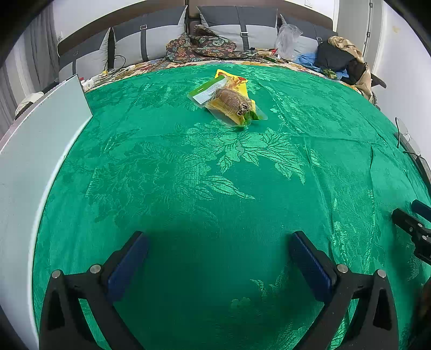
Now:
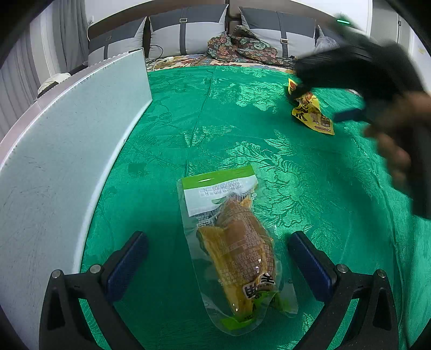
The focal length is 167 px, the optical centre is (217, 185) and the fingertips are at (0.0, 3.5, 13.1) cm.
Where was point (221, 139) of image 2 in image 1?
[125, 144]
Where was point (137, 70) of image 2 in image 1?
[72, 96]
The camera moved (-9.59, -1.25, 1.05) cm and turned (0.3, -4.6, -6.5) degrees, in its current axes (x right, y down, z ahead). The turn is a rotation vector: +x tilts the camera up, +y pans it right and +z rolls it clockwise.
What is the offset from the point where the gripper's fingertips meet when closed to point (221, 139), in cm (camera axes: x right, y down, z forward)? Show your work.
In image 1: (125, 144)
Lens distortion: too large to triangulate
Estimated depth ≈ 17.6 cm
Right of the camera = (x − centre x) × depth / focal length = (221 − 217) × 17.6 / 167 = 0.4 cm
Down from the camera = (y − centre y) × depth / focal length = (139 − 185) × 17.6 / 167 = -4.8 cm
Offset = (right, down, depth) − fingertips = (0.4, -4.8, 17.6) − (0.0, 3.5, 13.1) = (0.4, -8.3, 4.5) cm
Between the fingers? no
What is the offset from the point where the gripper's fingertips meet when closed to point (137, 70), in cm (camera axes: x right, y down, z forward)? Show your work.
In image 1: (72, 96)
Lens distortion: too large to triangulate
Estimated depth ≈ 17.3 cm
Right of the camera ≈ -11.2 cm
Down from the camera ≈ -16.1 cm
Offset = (right, down, depth) − fingertips = (-11.2, -16.1, 17.3) − (0.0, 3.5, 13.1) = (-11.2, -19.6, 4.2) cm
Between the fingers? no
